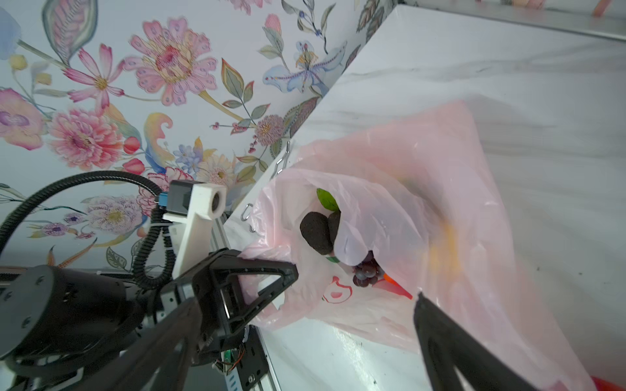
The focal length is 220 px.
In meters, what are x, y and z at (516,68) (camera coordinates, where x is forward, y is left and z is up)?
(0.343, -0.333, 0.175)

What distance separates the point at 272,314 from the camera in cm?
23.2

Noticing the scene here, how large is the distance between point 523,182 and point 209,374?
687 millimetres

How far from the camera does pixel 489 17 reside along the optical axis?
0.402 metres

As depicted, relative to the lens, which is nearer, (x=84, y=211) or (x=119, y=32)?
(x=119, y=32)

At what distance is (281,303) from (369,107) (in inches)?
15.96

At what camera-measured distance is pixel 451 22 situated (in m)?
0.432

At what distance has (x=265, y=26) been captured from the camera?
459mm

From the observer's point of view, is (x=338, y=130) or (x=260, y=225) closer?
(x=260, y=225)

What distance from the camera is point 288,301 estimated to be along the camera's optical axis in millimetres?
247

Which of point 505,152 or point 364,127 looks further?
point 364,127

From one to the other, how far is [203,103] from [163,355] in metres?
0.507

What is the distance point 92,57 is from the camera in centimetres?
36.1

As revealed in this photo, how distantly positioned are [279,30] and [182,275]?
19.05 inches

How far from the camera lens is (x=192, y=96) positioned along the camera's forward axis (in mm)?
470

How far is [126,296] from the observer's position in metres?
0.193

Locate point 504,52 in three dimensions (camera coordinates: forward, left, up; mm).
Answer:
(360, -330, 208)

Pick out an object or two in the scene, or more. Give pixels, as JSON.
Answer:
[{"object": "green leaf", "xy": [327, 200]}]
